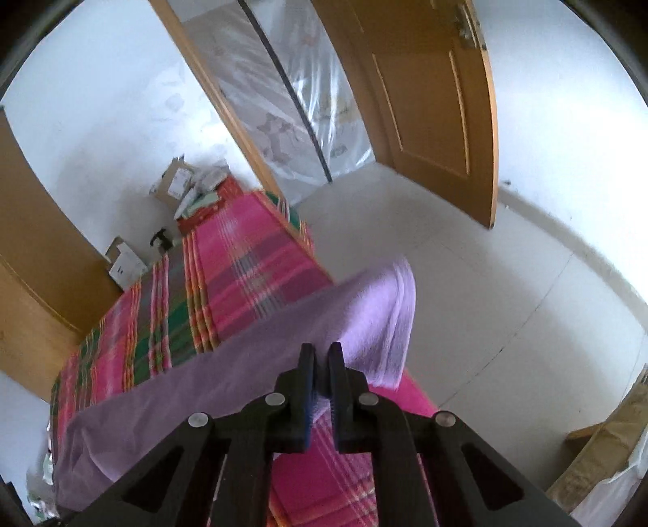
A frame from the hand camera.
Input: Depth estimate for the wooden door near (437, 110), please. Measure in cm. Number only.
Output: 80.2
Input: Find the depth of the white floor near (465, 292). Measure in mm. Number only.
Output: 847
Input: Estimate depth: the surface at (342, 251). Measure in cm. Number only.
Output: 122.3
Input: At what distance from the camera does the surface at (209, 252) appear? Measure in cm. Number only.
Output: 30.4
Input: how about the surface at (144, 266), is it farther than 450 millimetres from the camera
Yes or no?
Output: Yes.
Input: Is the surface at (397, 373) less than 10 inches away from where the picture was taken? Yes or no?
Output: Yes.
